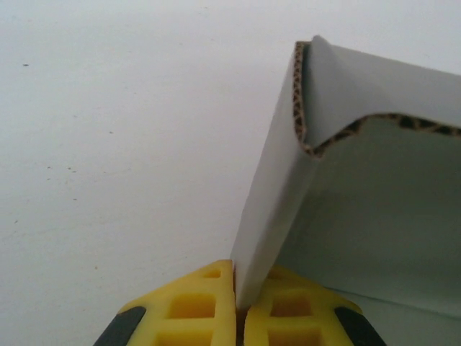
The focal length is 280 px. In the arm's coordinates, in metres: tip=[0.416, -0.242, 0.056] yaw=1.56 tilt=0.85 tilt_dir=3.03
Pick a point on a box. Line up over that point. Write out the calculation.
Box: at (346, 209)
Spot straight below the gripper: (233, 277)
Offset right in the picture ~ 0.049 m
Offset up in the picture ~ 0.029 m
Picture right, in the arm's axes = (cos(yaw), sin(yaw)) = (cos(1.56), sin(1.56)) = (0.011, 1.000)
Picture up, in the arm's axes = (-sin(yaw), cos(yaw)) = (-1.000, 0.011)
Move = offset right * picture right + offset up * picture up = 0.049 * (0.011, 1.000) + 0.029 * (-1.000, 0.011) = (-0.028, 0.049) m
Goal = tip + move = (0.416, -0.242) + (-0.028, 0.049) = (0.388, -0.193) m
Distance to move = sqrt((-0.028)**2 + 0.049**2) = 0.056 m
Already lined up (within 0.02 m)? 0.056 >= 0.02, so no
